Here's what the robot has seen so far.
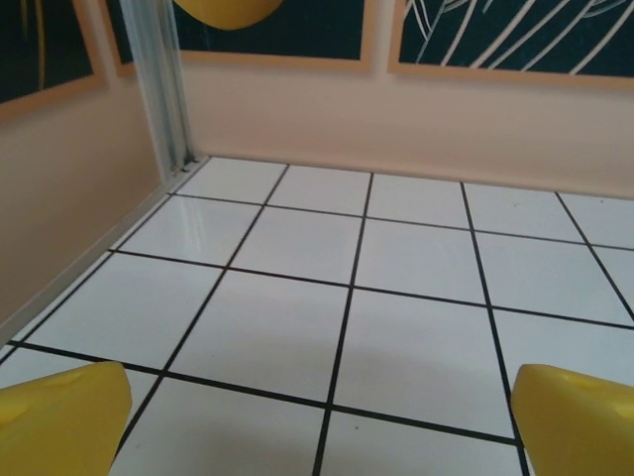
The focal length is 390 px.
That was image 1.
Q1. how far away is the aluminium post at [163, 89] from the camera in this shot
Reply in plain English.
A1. From where the picture was taken, the aluminium post at [163, 89] is about 47.2 cm away.

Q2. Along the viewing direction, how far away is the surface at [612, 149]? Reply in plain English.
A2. The z-distance from the camera to the surface at [612, 149] is 43.0 cm.

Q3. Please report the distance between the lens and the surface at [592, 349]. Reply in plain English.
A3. The camera is separated from the surface at [592, 349] by 25.1 cm.

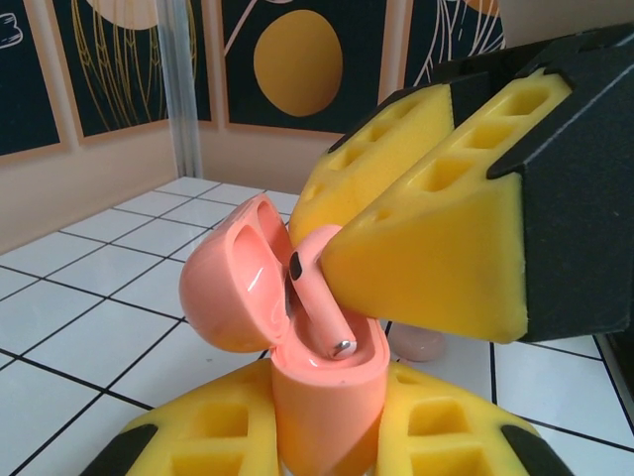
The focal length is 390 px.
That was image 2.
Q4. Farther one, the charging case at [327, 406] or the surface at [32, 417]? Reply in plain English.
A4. Measured from the camera, the farther of the charging case at [327, 406] and the surface at [32, 417] is the surface at [32, 417].

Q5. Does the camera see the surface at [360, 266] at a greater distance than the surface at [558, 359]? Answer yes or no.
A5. No

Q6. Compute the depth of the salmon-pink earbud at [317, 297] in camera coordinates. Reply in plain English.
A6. The range from the camera to the salmon-pink earbud at [317, 297] is 7.8 cm.

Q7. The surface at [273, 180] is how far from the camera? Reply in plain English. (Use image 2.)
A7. The surface at [273, 180] appears at a camera distance of 82.5 cm.

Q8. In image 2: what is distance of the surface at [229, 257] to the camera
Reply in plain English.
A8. Measured from the camera, the surface at [229, 257] is 6.1 cm away.

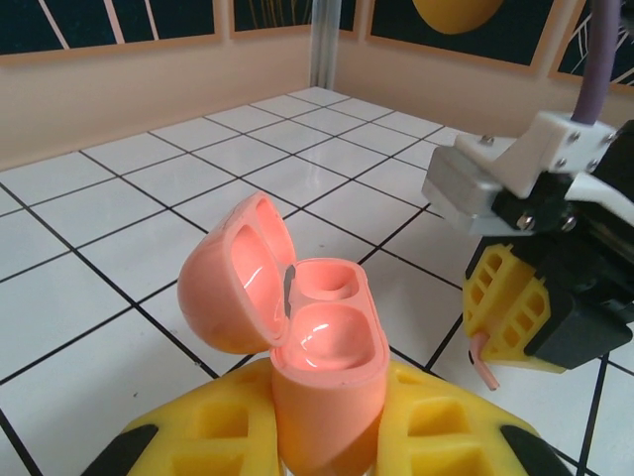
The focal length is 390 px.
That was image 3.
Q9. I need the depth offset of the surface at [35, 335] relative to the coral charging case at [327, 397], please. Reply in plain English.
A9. In this image, the surface at [35, 335] is behind the coral charging case at [327, 397] by roughly 21.3 cm.

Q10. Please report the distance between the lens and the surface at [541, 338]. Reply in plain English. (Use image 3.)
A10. The distance between the lens and the surface at [541, 338] is 18.2 cm.

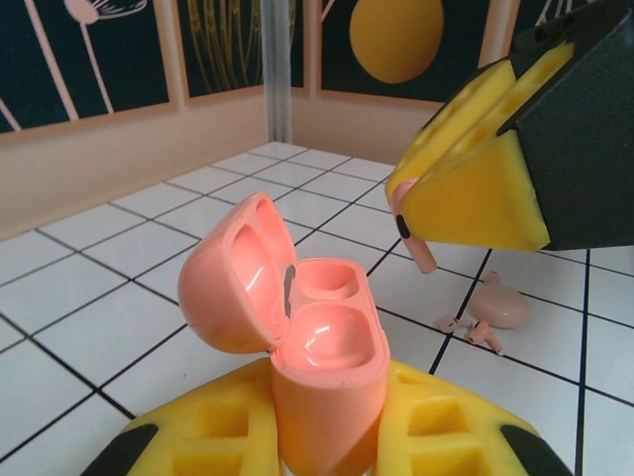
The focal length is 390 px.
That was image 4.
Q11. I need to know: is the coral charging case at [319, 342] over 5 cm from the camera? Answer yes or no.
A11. Yes

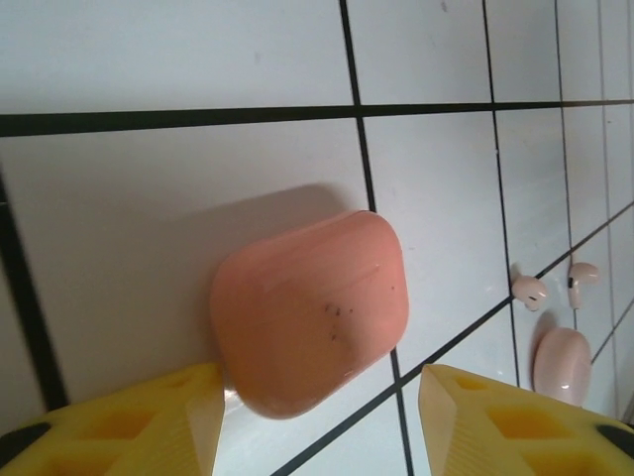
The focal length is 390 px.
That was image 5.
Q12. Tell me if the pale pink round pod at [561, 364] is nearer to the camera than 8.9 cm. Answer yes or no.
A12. No

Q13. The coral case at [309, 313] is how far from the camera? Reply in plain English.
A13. Along the camera's viewing axis, the coral case at [309, 313] is 9.2 cm out.

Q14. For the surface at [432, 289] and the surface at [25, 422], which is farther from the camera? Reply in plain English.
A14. Comparing the surface at [432, 289] with the surface at [25, 422], the object at greater depth is the surface at [432, 289].

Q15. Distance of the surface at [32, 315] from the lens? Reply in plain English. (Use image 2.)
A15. The surface at [32, 315] has a depth from the camera of 40.1 cm.

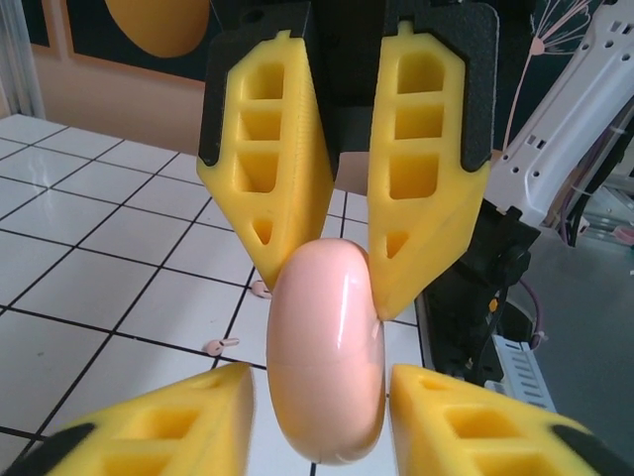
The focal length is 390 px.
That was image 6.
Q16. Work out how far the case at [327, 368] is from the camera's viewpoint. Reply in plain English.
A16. In camera coordinates, the case at [327, 368] has a depth of 6.9 cm.

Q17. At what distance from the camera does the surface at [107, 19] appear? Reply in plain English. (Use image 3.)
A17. From the lens, the surface at [107, 19] is about 51.2 cm away.

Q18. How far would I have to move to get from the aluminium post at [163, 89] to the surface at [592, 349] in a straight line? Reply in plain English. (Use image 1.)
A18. Measured point to point, the aluminium post at [163, 89] and the surface at [592, 349] are 49.5 cm apart.

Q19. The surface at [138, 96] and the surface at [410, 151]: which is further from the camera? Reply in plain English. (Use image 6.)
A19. Comparing the surface at [138, 96] with the surface at [410, 151], the object at greater depth is the surface at [138, 96].

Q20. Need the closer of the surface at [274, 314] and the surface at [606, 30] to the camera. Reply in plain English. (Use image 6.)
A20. In the comparison between the surface at [274, 314] and the surface at [606, 30], the closer to the camera is the surface at [274, 314].

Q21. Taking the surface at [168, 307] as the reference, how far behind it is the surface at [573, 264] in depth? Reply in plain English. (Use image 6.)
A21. With the surface at [168, 307] set to zero depth, the surface at [573, 264] sits at 24.0 cm.

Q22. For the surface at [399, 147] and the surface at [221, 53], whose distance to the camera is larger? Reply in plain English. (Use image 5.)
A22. Between the surface at [221, 53] and the surface at [399, 147], the one that lies farther from the camera is the surface at [399, 147].

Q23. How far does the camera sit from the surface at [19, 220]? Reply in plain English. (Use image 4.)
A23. The image puts the surface at [19, 220] at a depth of 51.5 cm.

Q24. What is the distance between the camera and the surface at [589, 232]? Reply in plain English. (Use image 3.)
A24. Judging by eye, the surface at [589, 232] is 17.6 cm from the camera.

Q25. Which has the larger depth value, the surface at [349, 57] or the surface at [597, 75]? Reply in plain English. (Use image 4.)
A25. Measured from the camera, the farther of the surface at [349, 57] and the surface at [597, 75] is the surface at [349, 57].

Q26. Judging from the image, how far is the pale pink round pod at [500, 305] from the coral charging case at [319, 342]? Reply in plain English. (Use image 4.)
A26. The estimated distance from the coral charging case at [319, 342] to the pale pink round pod at [500, 305] is 32.1 cm.

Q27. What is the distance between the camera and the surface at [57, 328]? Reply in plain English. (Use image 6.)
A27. Along the camera's viewing axis, the surface at [57, 328] is 35.1 cm out.

